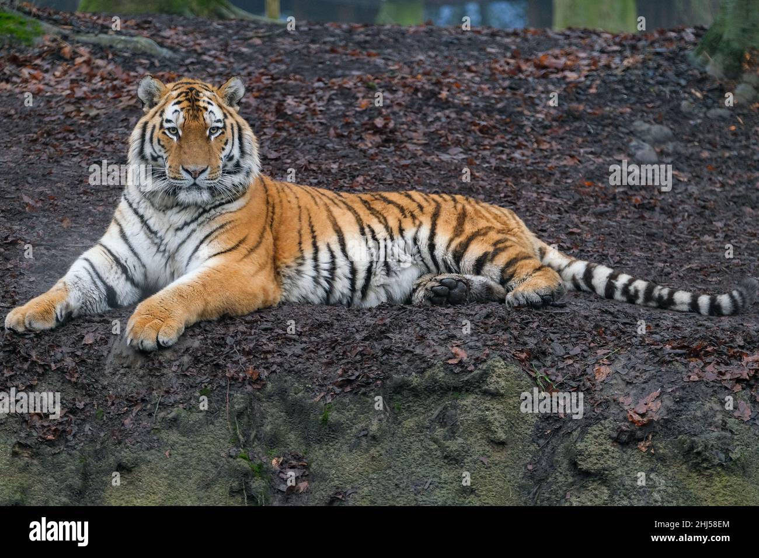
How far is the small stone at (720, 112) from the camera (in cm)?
971.1
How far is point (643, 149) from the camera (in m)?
9.02
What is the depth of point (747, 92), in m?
9.91
